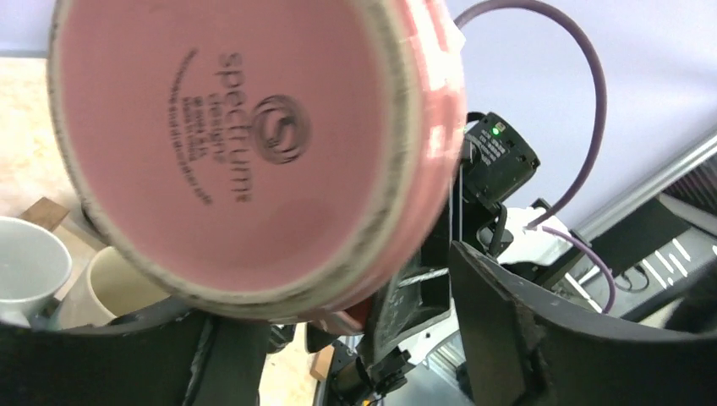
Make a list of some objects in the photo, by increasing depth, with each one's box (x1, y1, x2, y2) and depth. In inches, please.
white mug: [0, 217, 72, 327], 13.1 in
white mug: [50, 247, 169, 330], 13.4 in
wooden block: [19, 197, 69, 232], 16.2 in
wooden block: [54, 219, 105, 300], 17.7 in
wooden block: [260, 323, 317, 406], 21.6 in

